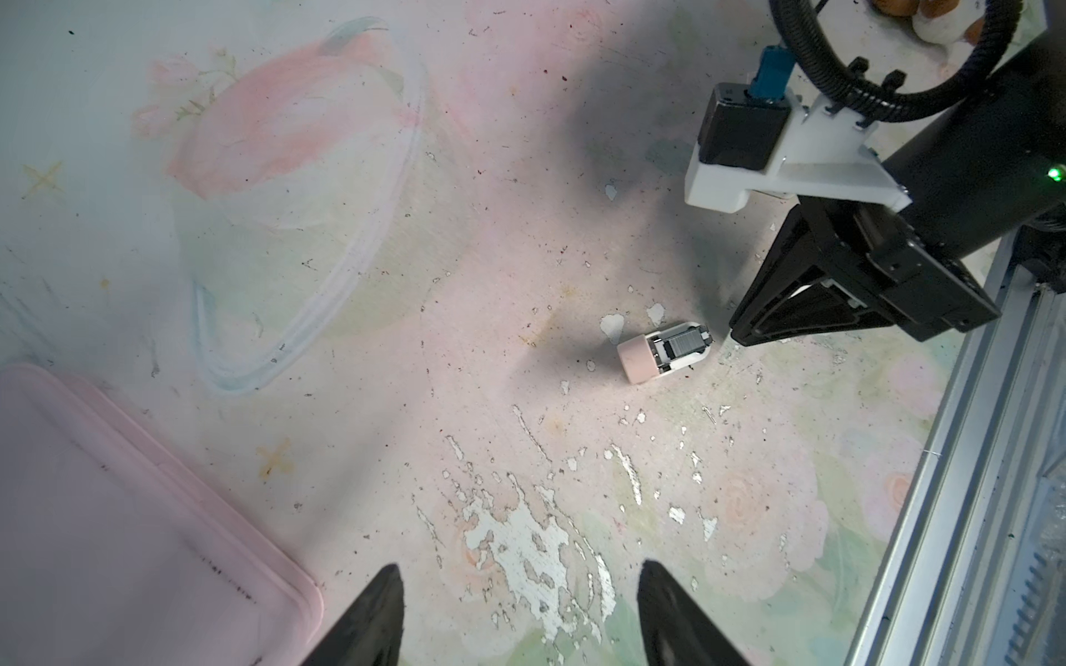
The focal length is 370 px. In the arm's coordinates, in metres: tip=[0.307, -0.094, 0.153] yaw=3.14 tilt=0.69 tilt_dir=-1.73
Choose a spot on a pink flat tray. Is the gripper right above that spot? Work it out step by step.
Pink flat tray: at (115, 519)
Spot straight below the gripper: (486, 501)
Offset right in the image ~ -0.184 m
Offset up in the image ~ 0.001 m
Image right, in the arm's axes = (cos(yaw), sin(yaw)) = (cos(3.14), sin(3.14)) = (-1.000, 0.002)
Image up, in the arm's axes = (-sin(yaw), cos(yaw)) = (-0.002, -1.000)
Move = offset right * image right + offset up * image up = -0.184 * (-1.000, 0.002) + 0.001 * (-0.002, -1.000) = (0.184, -0.001) m
Goal = tip + move = (0.307, -0.094) + (0.184, -0.001) = (0.491, -0.095) m
Length of the move = sqrt(0.184**2 + (-0.001)**2) = 0.184 m
Lined up (within 0.02 m)? 0.184 >= 0.02, so no
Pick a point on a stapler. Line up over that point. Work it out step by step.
Stapler: at (664, 351)
Spot straight below the gripper: (486, 501)
Offset right in the image ~ 0.115 m
Offset up in the image ~ 0.087 m
Image right, in the arm's axes = (cos(yaw), sin(yaw)) = (cos(3.14), sin(3.14)) = (-1.000, 0.002)
Image up, in the arm's axes = (-sin(yaw), cos(yaw)) = (-0.002, -1.000)
Move = offset right * image right + offset up * image up = 0.115 * (-1.000, 0.002) + 0.087 * (-0.002, -1.000) = (-0.115, -0.087) m
Goal = tip + move = (0.307, -0.094) + (-0.115, -0.087) = (0.192, -0.181) m
Length of the move = sqrt((-0.115)**2 + (-0.087)**2) = 0.144 m
Lined up before the move (within 0.02 m)? 0.144 >= 0.02, so no
